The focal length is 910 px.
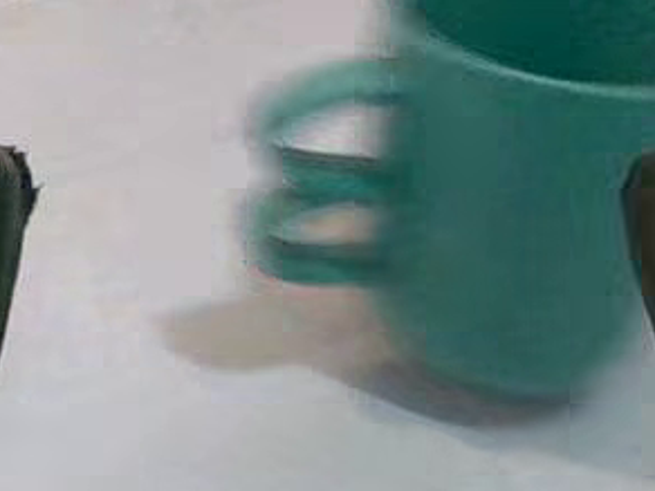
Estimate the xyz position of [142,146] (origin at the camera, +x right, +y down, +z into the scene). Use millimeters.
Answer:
(-67, -36, 322)

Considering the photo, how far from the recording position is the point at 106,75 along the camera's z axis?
36.3cm

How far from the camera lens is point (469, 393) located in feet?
0.787

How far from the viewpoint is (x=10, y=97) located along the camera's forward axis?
342mm

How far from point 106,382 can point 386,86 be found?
0.342 feet

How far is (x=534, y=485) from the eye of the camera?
8.65 inches

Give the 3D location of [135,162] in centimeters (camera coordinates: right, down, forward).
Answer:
(-6.7, -2.9, 31.4)

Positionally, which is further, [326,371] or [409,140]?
[326,371]

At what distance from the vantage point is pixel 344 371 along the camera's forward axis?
24.2cm

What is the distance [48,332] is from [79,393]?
2.4 centimetres

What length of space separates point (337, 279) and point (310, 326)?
37 mm

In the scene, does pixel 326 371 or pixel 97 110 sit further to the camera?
pixel 97 110

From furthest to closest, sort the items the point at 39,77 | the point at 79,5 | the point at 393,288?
the point at 79,5, the point at 39,77, the point at 393,288

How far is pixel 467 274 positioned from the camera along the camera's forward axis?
0.201m

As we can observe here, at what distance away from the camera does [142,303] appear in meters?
0.255

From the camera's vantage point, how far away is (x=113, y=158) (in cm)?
31.4

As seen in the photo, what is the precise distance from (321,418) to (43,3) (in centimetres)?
27.7

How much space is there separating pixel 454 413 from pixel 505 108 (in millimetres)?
89

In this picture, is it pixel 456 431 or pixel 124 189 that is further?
pixel 124 189

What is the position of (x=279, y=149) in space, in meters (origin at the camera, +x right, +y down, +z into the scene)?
(-0.011, -0.022, 0.198)

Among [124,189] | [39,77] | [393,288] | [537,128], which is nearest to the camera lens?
[537,128]

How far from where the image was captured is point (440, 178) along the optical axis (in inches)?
7.64

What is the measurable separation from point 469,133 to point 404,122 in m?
0.017
